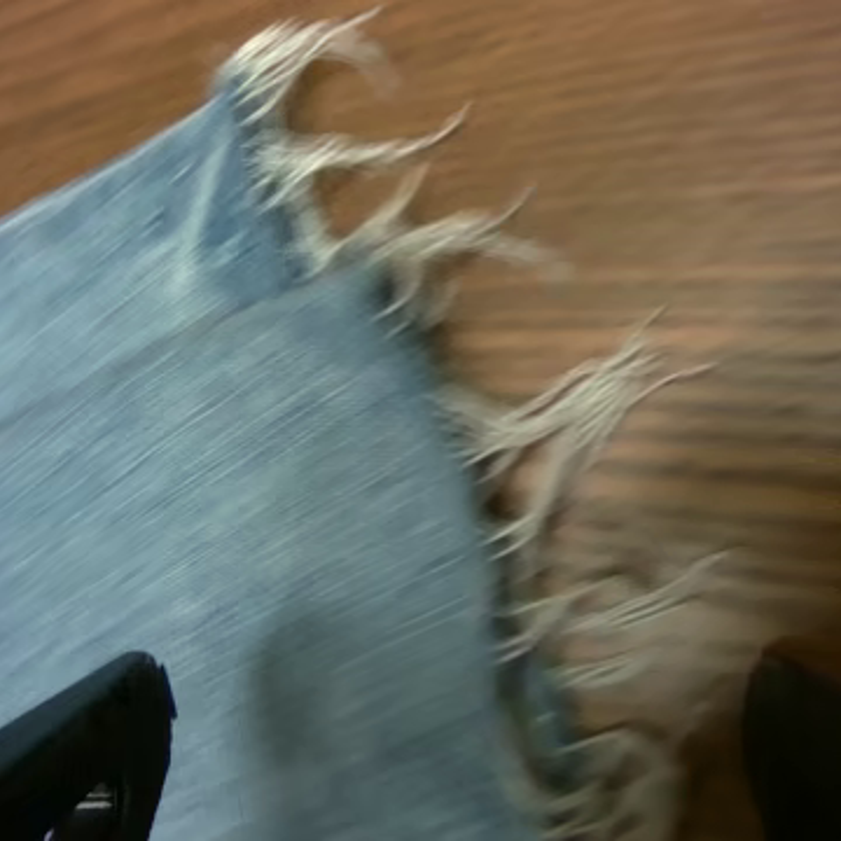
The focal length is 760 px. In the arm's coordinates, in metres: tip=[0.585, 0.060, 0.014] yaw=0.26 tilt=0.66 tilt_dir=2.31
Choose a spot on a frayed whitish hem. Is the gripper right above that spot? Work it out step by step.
Frayed whitish hem: at (606, 802)
Where the gripper would land: (501, 668)
Error right in the image ≈ 0.015 m
Error up in the image ≈ -0.016 m
Image right, in the arm's axes = (cos(yaw), sin(yaw)) = (cos(0.26), sin(0.26)) = (0.966, 0.257)
Image up, in the arm's axes = (-sin(yaw), cos(yaw)) = (-0.257, 0.966)
Move = error right × image right + error up × image up = 0.015 × (0.966, 0.257) + (-0.016) × (-0.257, 0.966) = (0.019, -0.012) m
Target = tip + move = (0.585, 0.060) + (0.019, -0.012) = (0.604, 0.048) m
Length of the move = √(0.019² + (-0.012)²) = 0.022 m
Lined up (within 0.02 m)? 0.022 ≥ 0.02, so no
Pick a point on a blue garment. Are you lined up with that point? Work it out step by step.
Blue garment: at (96, 456)
Where the gripper would land: (501, 668)
Error right in the image ≈ -0.084 m
Error up in the image ≈ 0.035 m
Image right, in the arm's axes = (cos(yaw), sin(yaw)) = (cos(0.26), sin(0.26)) = (0.966, 0.257)
Image up, in the arm's axes = (-sin(yaw), cos(yaw)) = (-0.257, 0.966)
Move = error right × image right + error up × image up = -0.084 × (0.966, 0.257) + 0.035 × (-0.257, 0.966) = (-0.090, 0.012) m
Target = tip + move = (0.585, 0.060) + (-0.090, 0.012) = (0.495, 0.072) m
Length of the move = √((-0.090)² + 0.012²) = 0.091 m
Lined up (within 0.02 m)? 0.091 ≥ 0.02, so no
